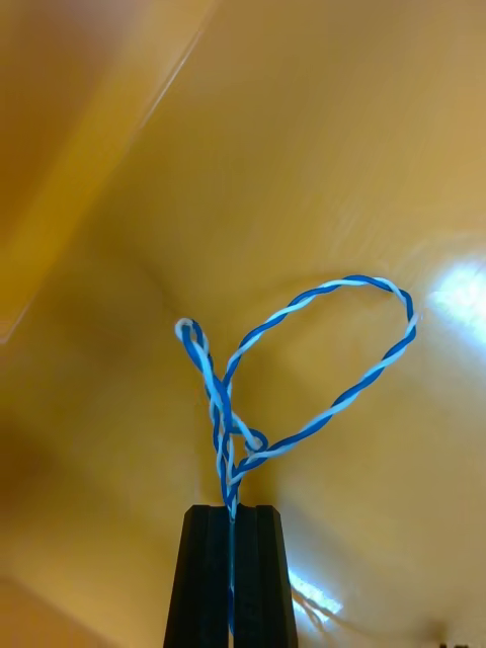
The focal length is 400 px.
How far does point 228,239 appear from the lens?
95 millimetres

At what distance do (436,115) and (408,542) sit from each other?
4.30 inches

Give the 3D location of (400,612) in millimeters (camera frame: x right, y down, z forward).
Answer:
(49, 86, 118)

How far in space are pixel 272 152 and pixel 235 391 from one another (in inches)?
2.31

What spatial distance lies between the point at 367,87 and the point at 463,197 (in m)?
0.032

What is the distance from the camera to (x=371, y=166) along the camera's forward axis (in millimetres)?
87

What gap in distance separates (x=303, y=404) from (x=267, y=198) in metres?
0.052

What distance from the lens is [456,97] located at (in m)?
0.082

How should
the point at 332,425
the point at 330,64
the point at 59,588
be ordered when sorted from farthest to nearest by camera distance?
the point at 59,588, the point at 332,425, the point at 330,64

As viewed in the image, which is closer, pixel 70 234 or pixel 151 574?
pixel 70 234

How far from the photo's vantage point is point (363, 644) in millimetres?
122

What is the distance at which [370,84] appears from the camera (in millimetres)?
83

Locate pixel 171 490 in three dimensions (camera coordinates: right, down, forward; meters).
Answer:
(-0.018, 0.048, 0.115)

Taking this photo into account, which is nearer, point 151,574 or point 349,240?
point 349,240

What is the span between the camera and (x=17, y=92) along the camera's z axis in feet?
0.298

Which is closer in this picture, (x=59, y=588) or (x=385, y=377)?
(x=385, y=377)

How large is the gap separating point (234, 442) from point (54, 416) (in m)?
0.051

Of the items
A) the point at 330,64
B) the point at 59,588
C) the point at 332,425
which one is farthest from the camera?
the point at 59,588

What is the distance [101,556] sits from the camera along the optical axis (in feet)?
0.407

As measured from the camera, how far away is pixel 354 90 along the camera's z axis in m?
0.084

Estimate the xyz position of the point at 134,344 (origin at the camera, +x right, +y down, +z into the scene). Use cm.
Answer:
(-2.6, 0.5, 10.4)

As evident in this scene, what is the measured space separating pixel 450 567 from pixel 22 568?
131 millimetres

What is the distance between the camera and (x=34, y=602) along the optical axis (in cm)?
12.9
